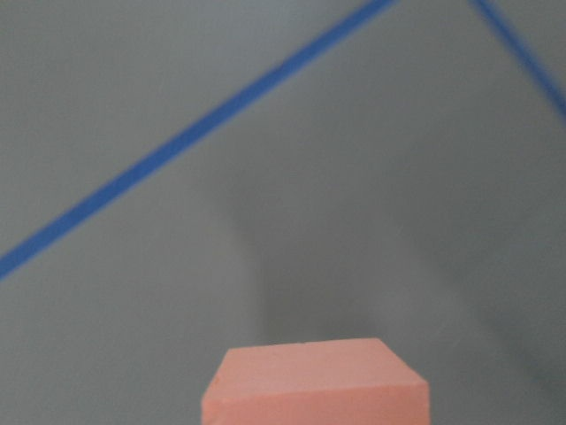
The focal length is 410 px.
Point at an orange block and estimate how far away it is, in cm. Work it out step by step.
Location: (392, 396)
Endpoints: (211, 382), (425, 382)
Size in pixels = 425 - 211 = 214 px
Real size ≈ 6.9 cm
Distance = focal length · real size / size in pixels = 410 · 6.9 / 214 = 13.2 cm
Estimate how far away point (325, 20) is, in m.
0.263
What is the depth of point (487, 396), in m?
0.241
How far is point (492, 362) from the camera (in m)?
0.244
